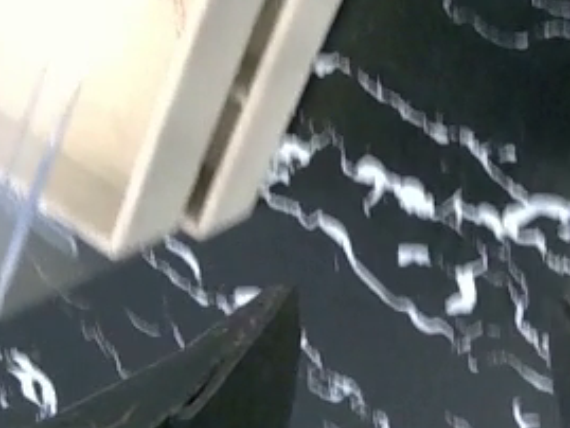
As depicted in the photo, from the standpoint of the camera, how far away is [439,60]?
0.815ft

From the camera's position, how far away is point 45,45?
10.37 inches

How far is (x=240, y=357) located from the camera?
106 mm

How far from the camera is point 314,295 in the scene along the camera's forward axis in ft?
0.962

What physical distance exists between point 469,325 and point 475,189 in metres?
0.046

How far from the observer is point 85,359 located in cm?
35.7

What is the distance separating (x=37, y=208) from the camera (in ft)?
0.810

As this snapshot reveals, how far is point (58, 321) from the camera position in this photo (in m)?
0.358

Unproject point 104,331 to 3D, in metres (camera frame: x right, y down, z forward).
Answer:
(-0.070, 0.047, 0.347)

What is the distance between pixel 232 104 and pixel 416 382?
0.113 metres

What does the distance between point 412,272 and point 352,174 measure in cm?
3.8

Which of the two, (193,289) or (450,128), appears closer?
(450,128)

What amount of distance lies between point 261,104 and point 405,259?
0.228 feet

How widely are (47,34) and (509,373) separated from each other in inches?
7.03

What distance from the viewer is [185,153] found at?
0.243 metres

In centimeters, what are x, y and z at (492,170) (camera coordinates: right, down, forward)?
(6.4, -1.3, 24.9)

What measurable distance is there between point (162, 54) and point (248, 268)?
0.090m

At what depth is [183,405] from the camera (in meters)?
0.091

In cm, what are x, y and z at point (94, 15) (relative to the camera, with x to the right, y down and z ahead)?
(-5.5, -5.8, 25.3)
